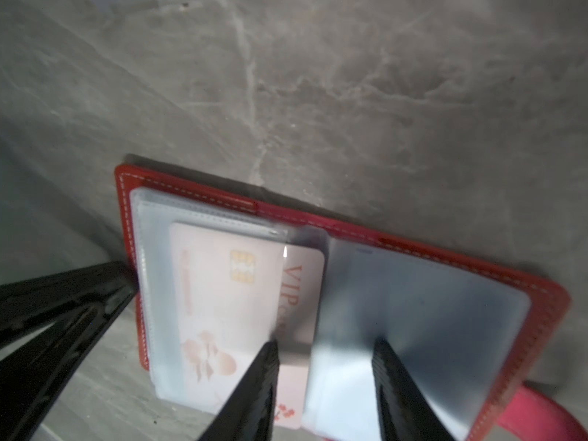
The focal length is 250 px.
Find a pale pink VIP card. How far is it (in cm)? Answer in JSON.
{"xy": [247, 282], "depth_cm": 9.1}
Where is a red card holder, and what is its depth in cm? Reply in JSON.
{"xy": [548, 296], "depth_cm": 7.7}
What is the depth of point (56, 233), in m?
0.117
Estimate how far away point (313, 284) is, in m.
0.087
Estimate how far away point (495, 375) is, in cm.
8.6
